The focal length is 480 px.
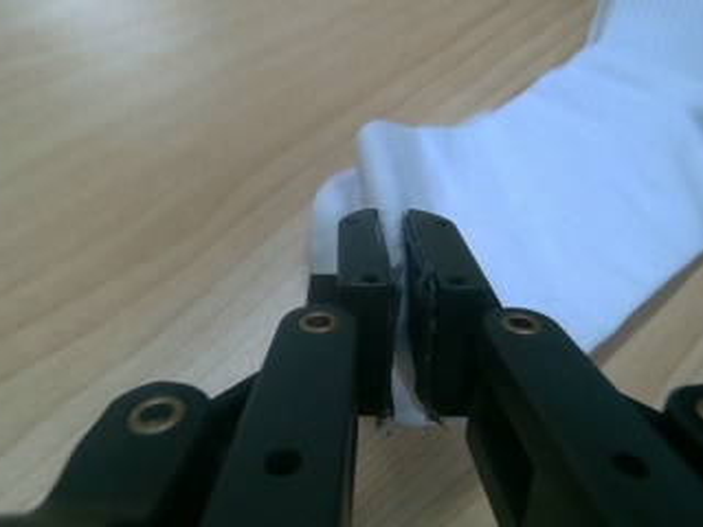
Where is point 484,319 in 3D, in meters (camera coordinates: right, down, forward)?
(0.022, 0.009, 0.077)

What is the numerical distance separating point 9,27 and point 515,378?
235 mm

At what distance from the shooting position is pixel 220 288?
0.150 metres

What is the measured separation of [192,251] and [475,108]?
12.0cm

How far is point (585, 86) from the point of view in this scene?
0.188m

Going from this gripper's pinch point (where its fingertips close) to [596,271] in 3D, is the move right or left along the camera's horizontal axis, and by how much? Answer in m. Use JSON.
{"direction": "right", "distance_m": 0.067}

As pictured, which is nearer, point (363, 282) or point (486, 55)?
point (363, 282)

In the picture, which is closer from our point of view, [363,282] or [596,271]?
[363,282]

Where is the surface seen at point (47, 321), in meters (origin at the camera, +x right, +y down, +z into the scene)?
(-0.090, 0.017, 0.142)

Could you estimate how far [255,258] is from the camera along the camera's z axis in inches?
6.09

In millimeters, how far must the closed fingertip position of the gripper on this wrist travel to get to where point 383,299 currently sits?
27

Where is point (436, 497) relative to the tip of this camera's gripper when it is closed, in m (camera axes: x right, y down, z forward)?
(0.011, 0.061, 0.016)

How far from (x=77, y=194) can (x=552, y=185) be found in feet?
0.537

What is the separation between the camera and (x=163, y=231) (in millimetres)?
157

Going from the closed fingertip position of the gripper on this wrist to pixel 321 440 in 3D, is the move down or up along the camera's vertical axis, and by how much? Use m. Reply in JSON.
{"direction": "down", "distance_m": 0.019}

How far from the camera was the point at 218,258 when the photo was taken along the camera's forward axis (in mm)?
154

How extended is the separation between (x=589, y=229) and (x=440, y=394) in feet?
0.342

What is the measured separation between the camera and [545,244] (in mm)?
157

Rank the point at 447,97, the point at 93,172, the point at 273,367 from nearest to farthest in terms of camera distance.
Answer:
1. the point at 273,367
2. the point at 93,172
3. the point at 447,97

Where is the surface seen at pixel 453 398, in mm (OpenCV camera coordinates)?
(19, 25, 87)

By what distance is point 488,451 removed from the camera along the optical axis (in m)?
0.075

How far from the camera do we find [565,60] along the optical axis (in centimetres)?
20.2

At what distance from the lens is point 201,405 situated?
64 mm

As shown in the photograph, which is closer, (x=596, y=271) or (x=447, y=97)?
(x=596, y=271)

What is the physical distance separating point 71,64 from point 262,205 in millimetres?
101

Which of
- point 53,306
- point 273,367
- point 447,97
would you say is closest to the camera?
point 273,367

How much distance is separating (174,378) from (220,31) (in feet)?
0.472
